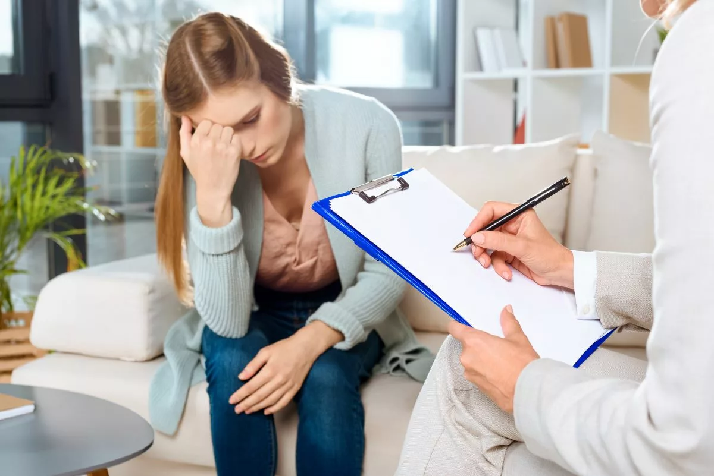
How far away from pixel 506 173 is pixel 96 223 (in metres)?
1.70

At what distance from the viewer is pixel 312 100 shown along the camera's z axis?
1.59 meters

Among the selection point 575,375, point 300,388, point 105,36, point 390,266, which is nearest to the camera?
point 575,375

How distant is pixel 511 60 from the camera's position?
3.23 meters

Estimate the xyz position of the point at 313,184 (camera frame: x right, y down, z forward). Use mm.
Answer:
(-86, -106, 1561)

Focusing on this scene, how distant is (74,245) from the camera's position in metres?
2.83

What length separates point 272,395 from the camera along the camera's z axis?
4.37 feet

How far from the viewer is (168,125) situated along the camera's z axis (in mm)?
1506

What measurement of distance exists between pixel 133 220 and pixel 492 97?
5.04 feet

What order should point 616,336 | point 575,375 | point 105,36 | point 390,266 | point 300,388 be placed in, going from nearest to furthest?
point 575,375, point 390,266, point 300,388, point 616,336, point 105,36

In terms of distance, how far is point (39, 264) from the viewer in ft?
9.25

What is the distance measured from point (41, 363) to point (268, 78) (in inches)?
32.0

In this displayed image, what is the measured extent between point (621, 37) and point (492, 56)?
1.76 feet

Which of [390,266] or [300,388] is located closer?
[390,266]

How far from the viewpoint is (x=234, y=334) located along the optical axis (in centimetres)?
147

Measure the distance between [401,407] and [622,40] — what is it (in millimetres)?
1964

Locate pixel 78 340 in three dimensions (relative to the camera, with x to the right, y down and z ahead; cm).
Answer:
(-59, 22, 169)

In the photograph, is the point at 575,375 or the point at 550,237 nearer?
the point at 575,375

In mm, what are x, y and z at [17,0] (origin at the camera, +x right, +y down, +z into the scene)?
(-1146, -801, 2670)

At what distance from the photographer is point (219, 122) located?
4.59ft

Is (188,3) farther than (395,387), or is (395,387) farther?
(188,3)

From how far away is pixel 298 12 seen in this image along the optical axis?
3.29 metres

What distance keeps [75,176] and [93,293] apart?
1.03m
